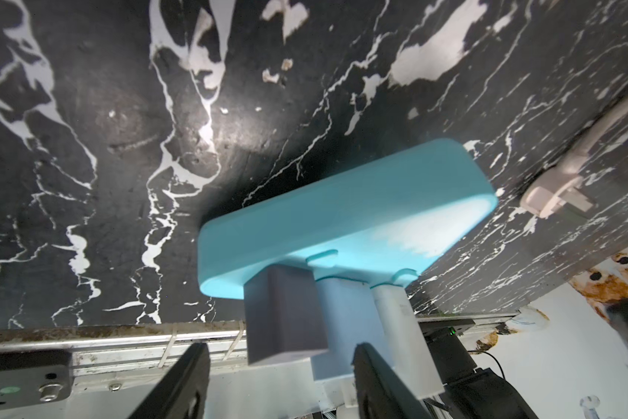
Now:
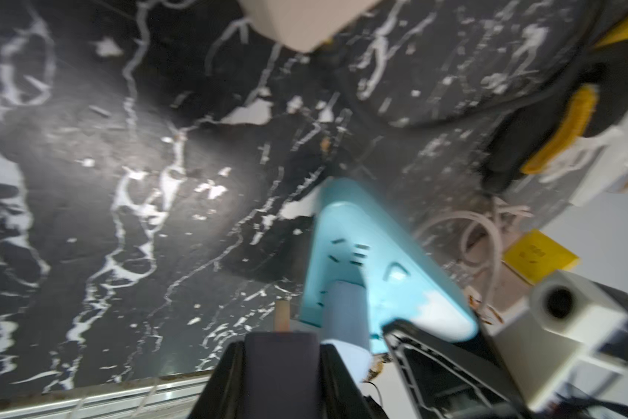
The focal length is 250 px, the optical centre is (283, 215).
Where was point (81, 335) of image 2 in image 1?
[156, 261]
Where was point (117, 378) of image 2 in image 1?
[202, 317]
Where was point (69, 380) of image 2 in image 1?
[156, 314]
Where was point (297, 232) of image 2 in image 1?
[412, 114]
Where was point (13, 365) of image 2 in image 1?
[99, 291]
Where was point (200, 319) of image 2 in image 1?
hidden
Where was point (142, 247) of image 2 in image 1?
[200, 132]
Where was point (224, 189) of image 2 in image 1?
[305, 14]
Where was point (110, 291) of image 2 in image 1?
[174, 201]
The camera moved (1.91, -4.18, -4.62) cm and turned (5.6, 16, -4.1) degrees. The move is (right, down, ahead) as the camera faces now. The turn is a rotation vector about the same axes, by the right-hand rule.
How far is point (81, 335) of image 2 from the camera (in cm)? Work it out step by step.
Match in image 1: (156, 261)
Lens distortion: small, but non-square pixels can throw off triangulation
Depth ≈ 16.1 cm
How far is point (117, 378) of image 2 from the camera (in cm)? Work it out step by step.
Match in image 1: (202, 317)
Lens distortion: small, but non-square pixels can throw off triangulation
Depth ≈ 21.0 cm
